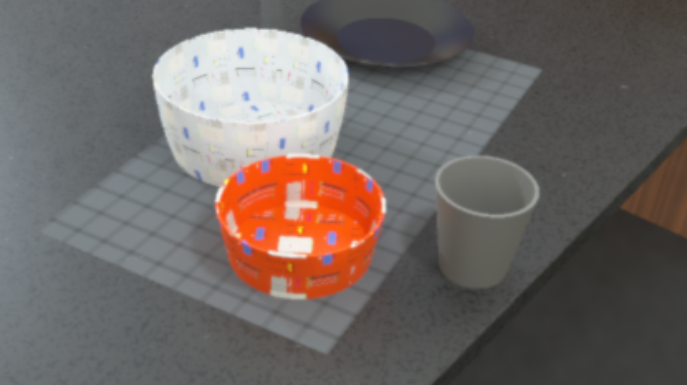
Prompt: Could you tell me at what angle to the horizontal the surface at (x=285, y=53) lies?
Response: approximately 85 degrees

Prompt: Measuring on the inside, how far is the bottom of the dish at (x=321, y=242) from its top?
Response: approximately 4.9 cm

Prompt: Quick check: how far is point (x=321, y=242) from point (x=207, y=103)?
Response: approximately 25.3 cm

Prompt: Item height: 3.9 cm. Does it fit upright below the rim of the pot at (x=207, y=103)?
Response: yes

